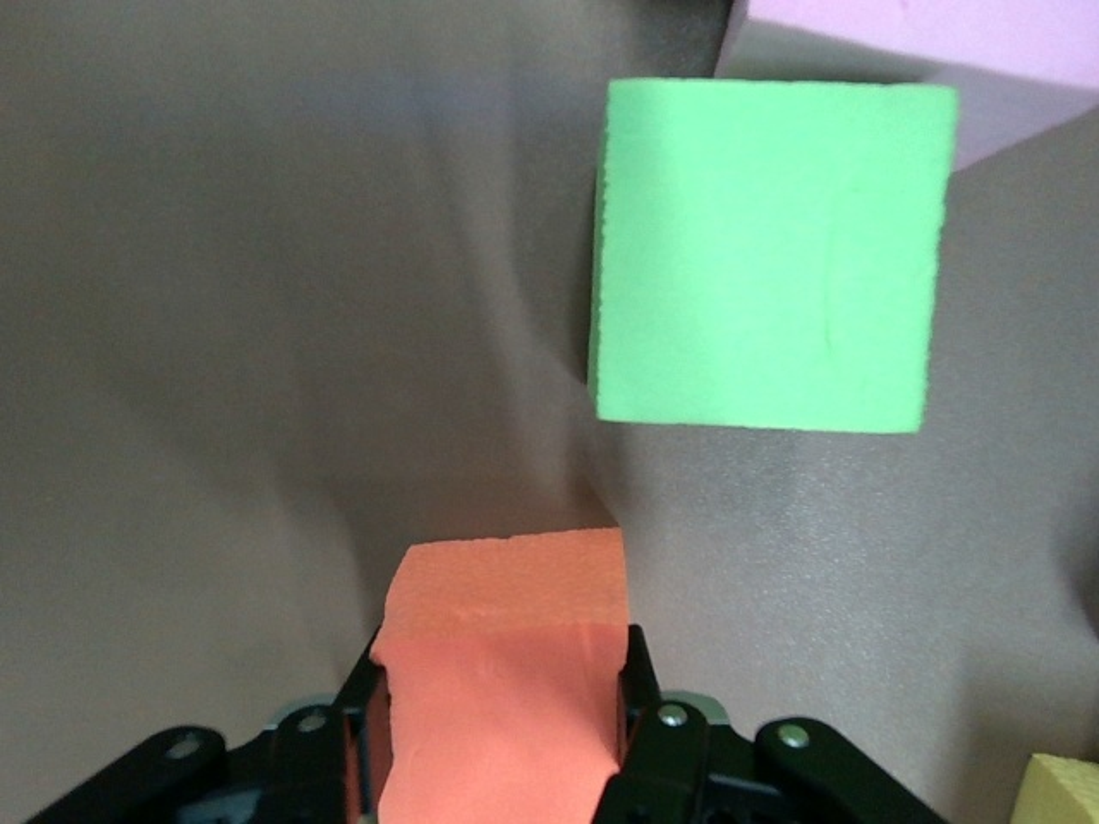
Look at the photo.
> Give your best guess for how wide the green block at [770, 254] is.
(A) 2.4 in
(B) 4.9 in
(A) 2.4 in
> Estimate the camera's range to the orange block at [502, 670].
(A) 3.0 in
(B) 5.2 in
(B) 5.2 in
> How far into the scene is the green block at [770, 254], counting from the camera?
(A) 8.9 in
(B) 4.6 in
(B) 4.6 in
